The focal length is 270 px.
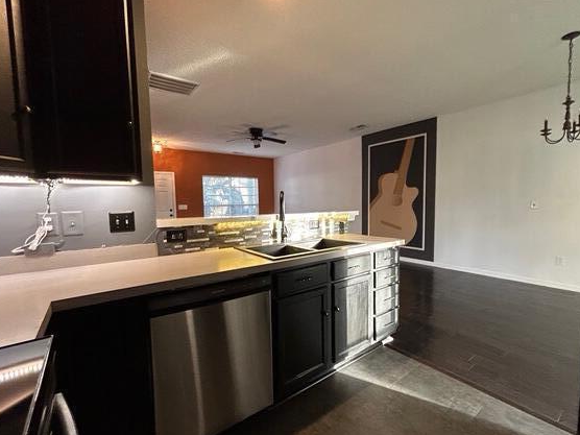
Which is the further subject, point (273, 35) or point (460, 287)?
point (460, 287)

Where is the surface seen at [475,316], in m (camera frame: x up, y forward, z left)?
(-1.06, 2.78, -1.98)

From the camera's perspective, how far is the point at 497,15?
2.12m

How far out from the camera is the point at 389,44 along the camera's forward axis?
8.36 ft

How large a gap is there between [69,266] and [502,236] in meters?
5.07

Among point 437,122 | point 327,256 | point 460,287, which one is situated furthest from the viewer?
point 437,122

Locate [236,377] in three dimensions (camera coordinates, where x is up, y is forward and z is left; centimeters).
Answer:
(-84, 142, 28)

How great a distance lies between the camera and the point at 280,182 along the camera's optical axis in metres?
8.86

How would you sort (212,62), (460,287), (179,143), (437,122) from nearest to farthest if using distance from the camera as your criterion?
1. (212,62)
2. (460,287)
3. (437,122)
4. (179,143)

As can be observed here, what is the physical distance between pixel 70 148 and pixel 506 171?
16.3 feet

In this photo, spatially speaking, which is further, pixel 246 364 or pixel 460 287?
pixel 460 287

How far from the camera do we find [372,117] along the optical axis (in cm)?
478

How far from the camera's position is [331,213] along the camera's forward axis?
282cm

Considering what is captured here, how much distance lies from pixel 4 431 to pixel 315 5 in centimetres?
261

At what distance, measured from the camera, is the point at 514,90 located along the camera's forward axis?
3529 mm

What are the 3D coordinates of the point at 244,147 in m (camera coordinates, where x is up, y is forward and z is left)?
(1.83, 7.22, 1.17)

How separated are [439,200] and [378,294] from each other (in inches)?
131

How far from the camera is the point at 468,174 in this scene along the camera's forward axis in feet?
14.2

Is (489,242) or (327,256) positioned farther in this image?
(489,242)

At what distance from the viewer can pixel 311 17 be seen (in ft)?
7.22

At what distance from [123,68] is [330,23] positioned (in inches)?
67.4

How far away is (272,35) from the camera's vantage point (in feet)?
8.07

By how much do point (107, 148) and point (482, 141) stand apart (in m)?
4.87
